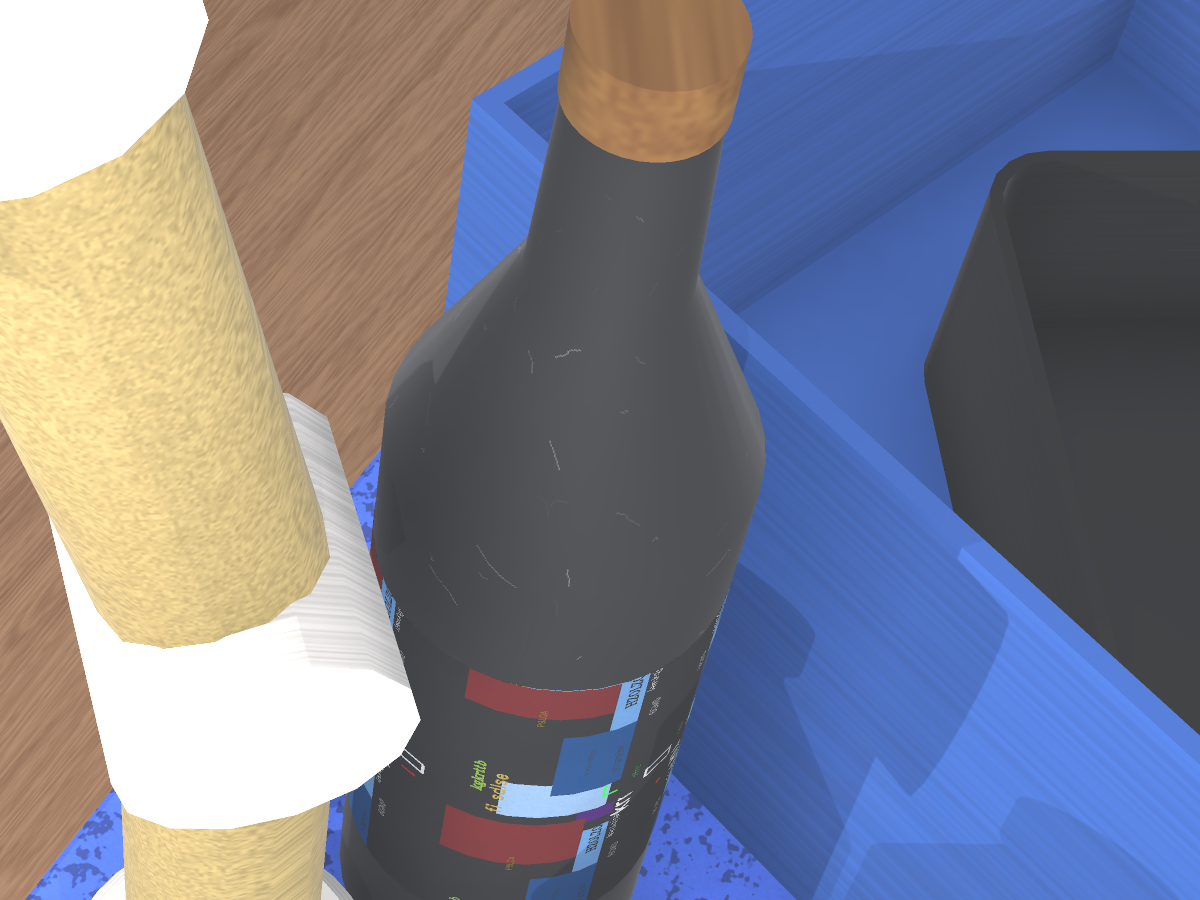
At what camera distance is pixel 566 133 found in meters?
0.436

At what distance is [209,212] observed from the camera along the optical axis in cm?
37.0

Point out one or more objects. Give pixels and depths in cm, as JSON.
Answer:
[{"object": "bottle", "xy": [567, 493], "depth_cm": 48.3}]

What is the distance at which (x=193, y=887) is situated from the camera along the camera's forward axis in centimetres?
52.2

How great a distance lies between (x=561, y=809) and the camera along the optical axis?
568 millimetres

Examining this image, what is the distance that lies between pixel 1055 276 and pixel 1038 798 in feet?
0.794

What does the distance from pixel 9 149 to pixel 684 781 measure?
40.1 cm

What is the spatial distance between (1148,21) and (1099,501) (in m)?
0.178

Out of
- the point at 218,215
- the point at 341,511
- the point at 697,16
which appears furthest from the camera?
the point at 341,511

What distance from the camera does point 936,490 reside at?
2.454ft

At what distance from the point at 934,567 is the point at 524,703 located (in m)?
0.090

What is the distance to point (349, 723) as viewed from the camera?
1.510 ft

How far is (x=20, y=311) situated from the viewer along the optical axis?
357 mm

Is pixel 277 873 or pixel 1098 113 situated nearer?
pixel 277 873

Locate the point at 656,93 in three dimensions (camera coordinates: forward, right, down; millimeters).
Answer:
(415, 9, -57)

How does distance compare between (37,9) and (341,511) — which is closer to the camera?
(37,9)

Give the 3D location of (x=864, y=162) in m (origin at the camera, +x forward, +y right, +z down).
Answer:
(0.765, 0.077, -0.084)

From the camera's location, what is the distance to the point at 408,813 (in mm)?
587
